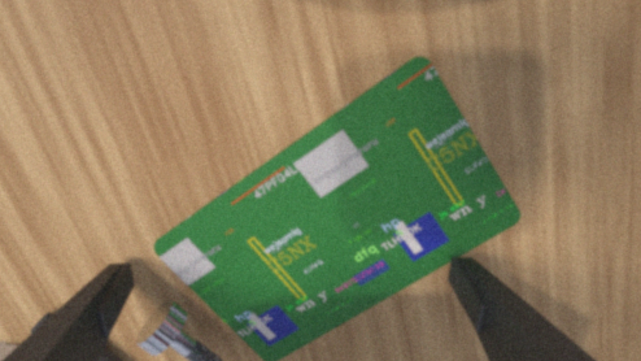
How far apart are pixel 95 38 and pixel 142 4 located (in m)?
0.013

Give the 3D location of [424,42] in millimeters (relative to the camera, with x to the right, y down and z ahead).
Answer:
(23, -32, 99)

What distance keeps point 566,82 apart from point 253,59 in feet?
0.243

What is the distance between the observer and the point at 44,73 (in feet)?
0.307

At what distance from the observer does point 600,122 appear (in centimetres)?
11.0

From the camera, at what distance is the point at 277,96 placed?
0.100 meters

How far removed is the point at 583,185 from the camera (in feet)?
0.382

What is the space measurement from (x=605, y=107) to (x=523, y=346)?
0.062m

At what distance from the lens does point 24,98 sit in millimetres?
95

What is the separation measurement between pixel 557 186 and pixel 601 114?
0.020m

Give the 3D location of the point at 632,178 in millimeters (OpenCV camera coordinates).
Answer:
(80, -1, 117)

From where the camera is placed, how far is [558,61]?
0.103 metres

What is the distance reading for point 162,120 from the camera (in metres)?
0.100

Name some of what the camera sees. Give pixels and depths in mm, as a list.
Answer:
- card (343, 216): 113 mm
- bolt (171, 334): 110 mm

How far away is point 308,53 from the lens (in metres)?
0.097
